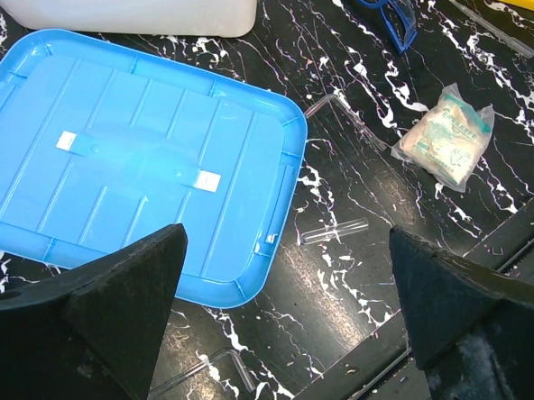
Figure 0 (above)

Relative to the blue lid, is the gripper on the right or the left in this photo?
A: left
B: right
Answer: B
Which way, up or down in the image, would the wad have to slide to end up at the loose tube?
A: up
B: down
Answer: B
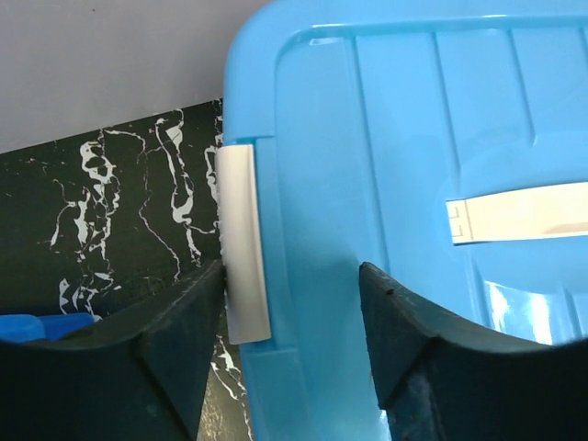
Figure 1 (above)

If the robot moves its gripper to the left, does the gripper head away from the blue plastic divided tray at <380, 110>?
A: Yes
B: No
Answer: A
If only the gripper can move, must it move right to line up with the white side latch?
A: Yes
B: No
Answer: B
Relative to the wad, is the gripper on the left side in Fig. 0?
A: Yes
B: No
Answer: A
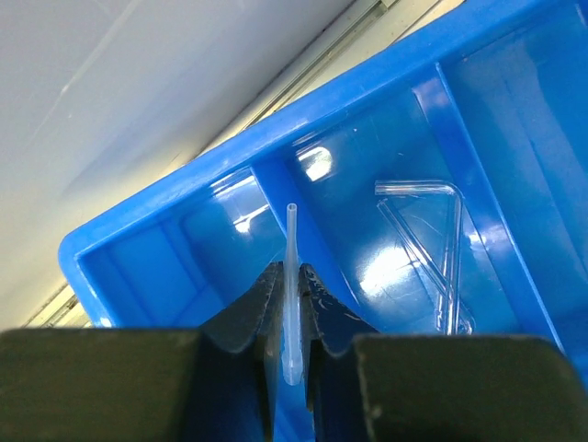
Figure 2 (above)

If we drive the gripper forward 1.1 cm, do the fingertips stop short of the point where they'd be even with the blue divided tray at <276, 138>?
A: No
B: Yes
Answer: B
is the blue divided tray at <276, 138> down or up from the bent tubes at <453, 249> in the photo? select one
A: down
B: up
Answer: B
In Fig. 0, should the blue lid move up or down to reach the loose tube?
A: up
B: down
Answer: B
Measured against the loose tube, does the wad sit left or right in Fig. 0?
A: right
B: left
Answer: A
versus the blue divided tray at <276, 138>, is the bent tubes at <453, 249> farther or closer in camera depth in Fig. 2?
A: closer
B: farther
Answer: B
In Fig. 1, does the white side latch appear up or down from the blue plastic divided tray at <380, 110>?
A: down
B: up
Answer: A
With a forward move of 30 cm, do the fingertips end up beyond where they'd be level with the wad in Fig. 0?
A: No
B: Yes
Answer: B
